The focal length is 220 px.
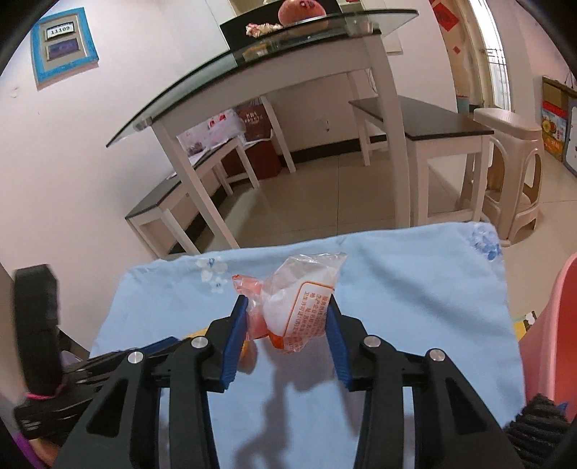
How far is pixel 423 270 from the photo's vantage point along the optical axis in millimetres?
155

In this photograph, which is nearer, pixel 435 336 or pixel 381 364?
pixel 381 364

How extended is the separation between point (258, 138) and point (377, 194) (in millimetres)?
951

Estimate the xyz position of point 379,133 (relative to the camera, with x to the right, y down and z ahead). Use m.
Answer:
(0.691, -0.829, 1.408)

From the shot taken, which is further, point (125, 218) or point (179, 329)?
point (125, 218)

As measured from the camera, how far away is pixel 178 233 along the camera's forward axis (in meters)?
0.895

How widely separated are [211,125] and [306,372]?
1.690 metres

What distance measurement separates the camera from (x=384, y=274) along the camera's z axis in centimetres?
17.1

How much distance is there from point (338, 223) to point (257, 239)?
436mm

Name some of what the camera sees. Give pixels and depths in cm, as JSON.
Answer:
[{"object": "crumpled plastic wrapper", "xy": [299, 303], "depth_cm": 11.2}]

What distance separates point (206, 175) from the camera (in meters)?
1.554

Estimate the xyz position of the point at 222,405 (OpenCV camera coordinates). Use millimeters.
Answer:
(-52, 130, 140)

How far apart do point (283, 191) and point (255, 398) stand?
1.420 m

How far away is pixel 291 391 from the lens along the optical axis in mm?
136

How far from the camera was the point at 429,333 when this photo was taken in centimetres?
12.6

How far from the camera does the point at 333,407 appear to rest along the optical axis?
0.117 metres

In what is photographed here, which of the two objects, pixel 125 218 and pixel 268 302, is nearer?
pixel 268 302

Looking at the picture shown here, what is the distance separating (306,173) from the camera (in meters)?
1.556
